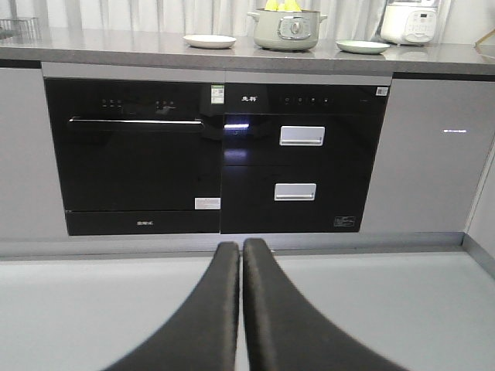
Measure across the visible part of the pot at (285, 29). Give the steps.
Real span ≈ 22.8 cm
Opposite edges: (255, 28), (318, 31)
Span in pixels = √((318 - 255)² + (31 - 28)²) = 63 px
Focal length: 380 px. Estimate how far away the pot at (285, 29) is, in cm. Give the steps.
Depth = focal length × real span / span in pixels = 380 × 22.8 / 63 = 137.5 cm
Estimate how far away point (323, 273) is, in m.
1.526
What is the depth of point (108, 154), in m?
1.362
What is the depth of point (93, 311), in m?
1.285
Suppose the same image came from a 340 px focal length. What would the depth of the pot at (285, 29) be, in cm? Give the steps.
Depth = focal length × real span / span in pixels = 340 × 22.8 / 63 = 123.0 cm
